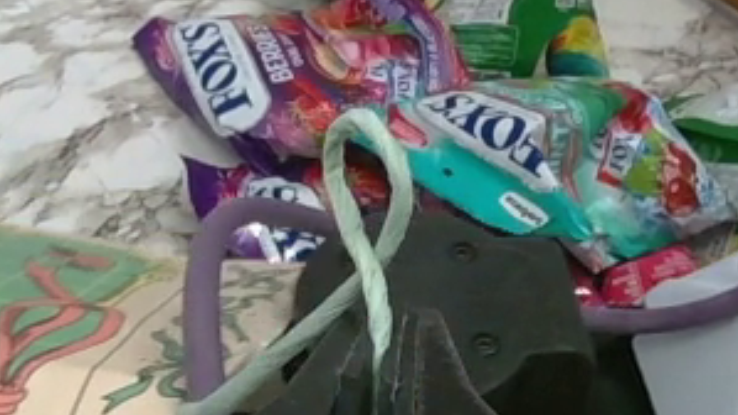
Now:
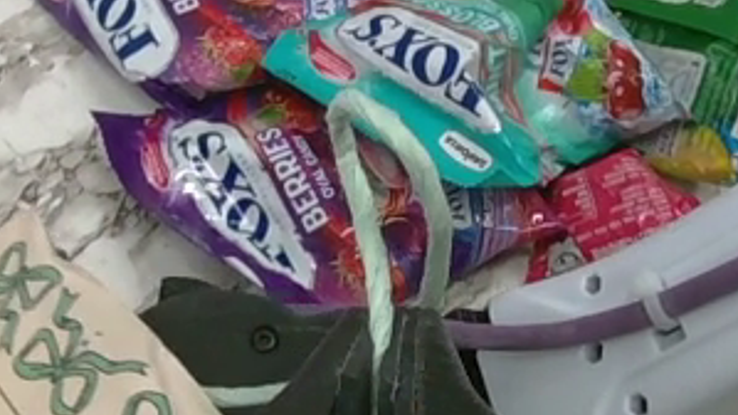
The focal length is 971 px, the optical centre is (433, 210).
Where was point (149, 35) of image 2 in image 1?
[244, 97]
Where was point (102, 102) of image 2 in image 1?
[192, 152]
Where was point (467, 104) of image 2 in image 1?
[529, 166]
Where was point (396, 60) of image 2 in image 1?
[466, 128]
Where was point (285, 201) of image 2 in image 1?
hidden
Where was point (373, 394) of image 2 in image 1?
on the gripper
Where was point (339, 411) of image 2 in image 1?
on the gripper
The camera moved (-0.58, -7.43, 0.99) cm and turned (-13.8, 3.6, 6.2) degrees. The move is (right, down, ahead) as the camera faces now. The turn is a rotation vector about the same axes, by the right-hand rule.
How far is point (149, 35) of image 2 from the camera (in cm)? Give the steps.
In image 1: (244, 97)
Lens distortion: small
With the camera's turn undone = (244, 97) rotated by (13.8, -3.6, -6.2) degrees = (141, -128)
Shift in y = -128 - 35 = -163 px
Pixels from centre = -128 - 210 = -338 px
Depth = (focal length * move down - pixels from centre * move ahead) / shift = (971 * (-7.43) - (-338) * 0.99) / (-163) = (-7214.53 - (-334.62)) / (-163) = -6879.91 / (-163) = 42.2 cm
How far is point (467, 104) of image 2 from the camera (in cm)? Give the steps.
In image 1: (529, 166)
Lens distortion: small
With the camera's turn undone = (529, 166) rotated by (13.8, -3.6, -6.2) degrees = (452, -82)
Shift in y = -82 - 104 = -186 px
Pixels from centre = -82 - 210 = -292 px
Depth = (focal length * move down - pixels from centre * move ahead) / shift = (971 * (-7.43) - (-292) * 0.99) / (-186) = (-7214.53 - (-289.08)) / (-186) = -6925.45 / (-186) = 37.2 cm
